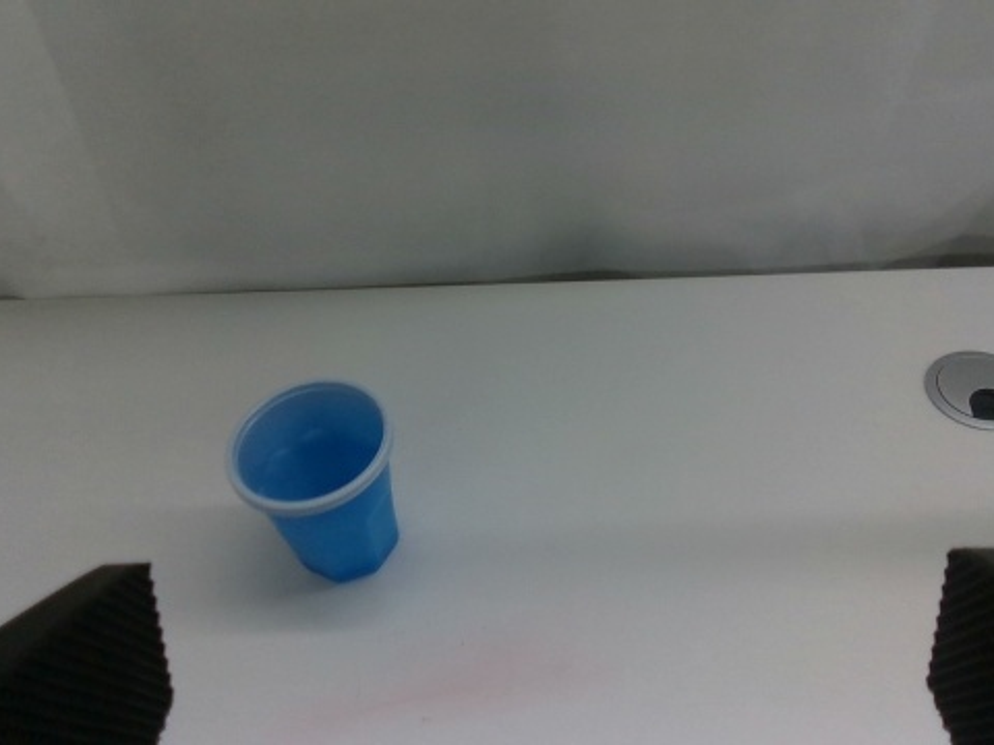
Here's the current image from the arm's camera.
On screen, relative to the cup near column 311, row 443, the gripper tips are lower.
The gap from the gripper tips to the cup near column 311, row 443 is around 34.0 cm.
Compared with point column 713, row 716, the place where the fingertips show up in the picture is higher.
